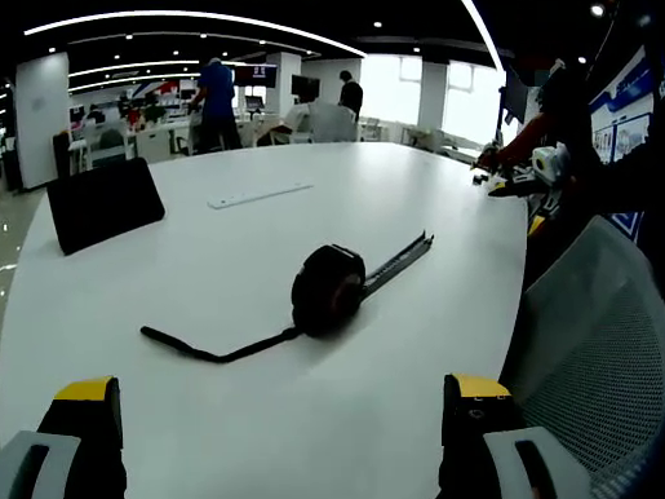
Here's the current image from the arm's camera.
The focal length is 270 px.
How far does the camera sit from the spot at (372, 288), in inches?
I'd estimate 14.2 in.
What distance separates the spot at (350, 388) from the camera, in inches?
9.2 in from the camera.
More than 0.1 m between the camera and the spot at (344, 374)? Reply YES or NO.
YES
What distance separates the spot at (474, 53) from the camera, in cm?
About 395.5 cm from the camera.
